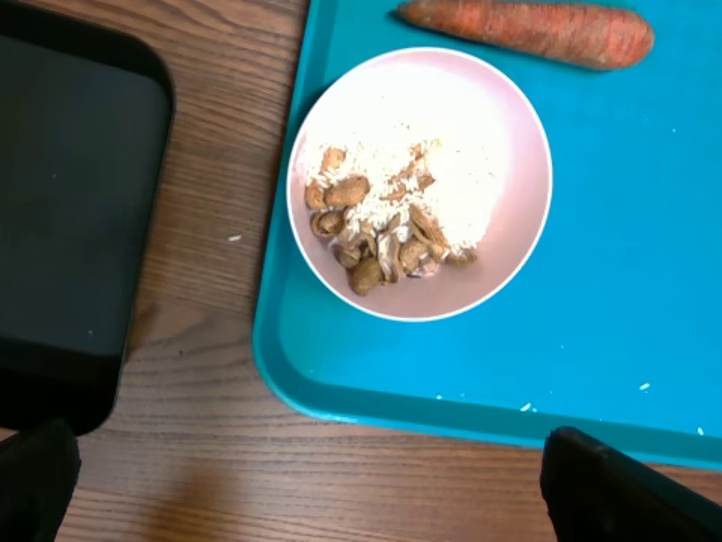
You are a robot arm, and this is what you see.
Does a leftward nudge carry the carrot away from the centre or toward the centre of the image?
toward the centre
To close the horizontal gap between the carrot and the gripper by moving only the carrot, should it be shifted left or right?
left
